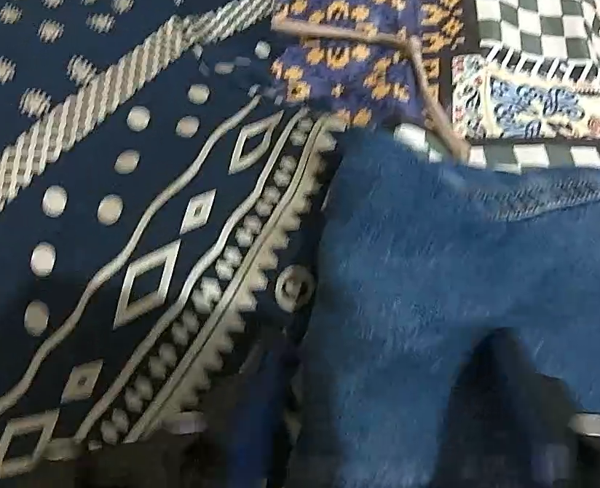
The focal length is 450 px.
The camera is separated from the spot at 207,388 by 11.4cm.
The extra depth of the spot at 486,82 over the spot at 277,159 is 4.9cm.
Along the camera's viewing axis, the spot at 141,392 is 11.0cm out.
